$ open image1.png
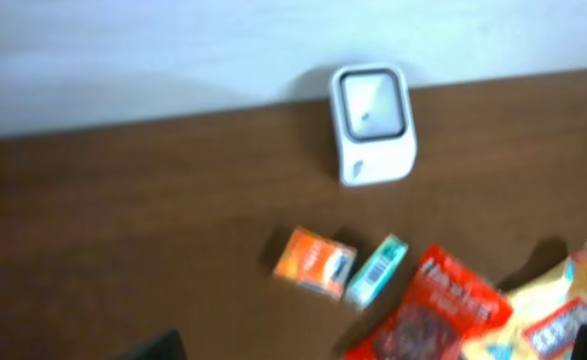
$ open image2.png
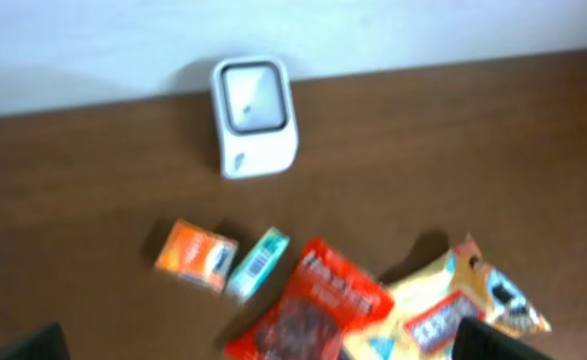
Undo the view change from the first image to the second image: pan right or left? left
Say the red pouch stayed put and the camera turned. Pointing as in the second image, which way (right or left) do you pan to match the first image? left
